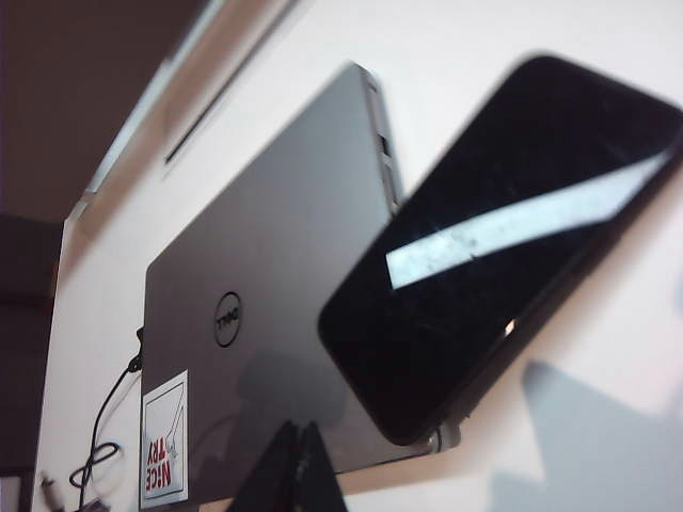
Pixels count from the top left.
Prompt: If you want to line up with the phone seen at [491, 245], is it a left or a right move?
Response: right

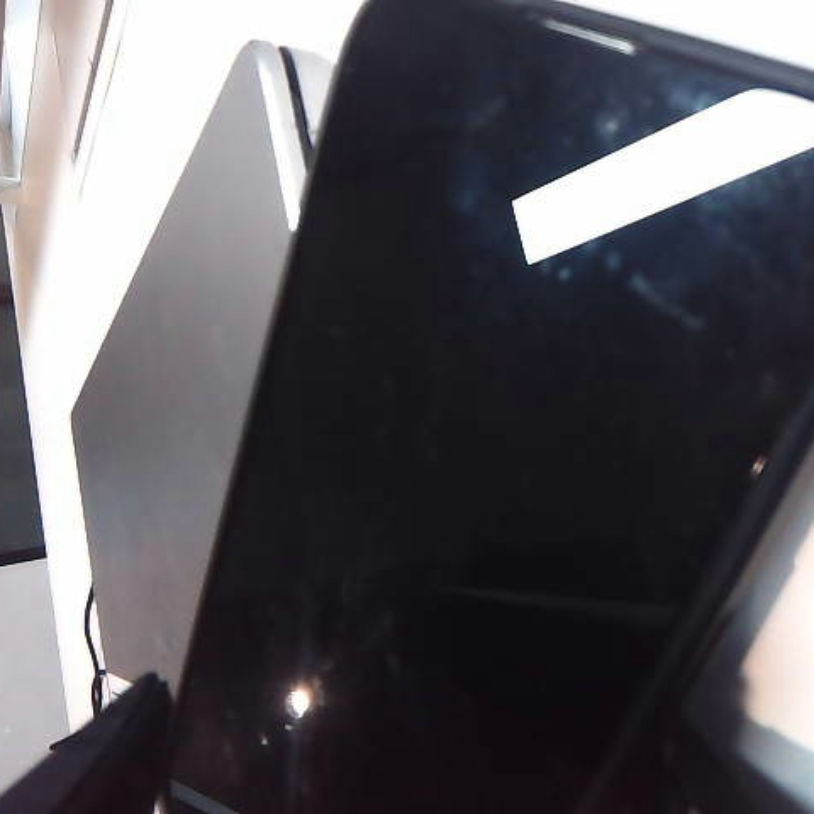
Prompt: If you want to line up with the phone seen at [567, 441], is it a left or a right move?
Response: right

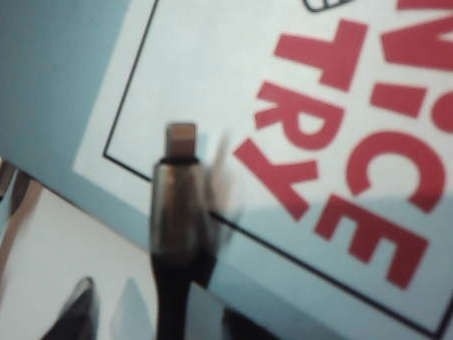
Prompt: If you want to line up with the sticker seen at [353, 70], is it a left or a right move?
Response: right

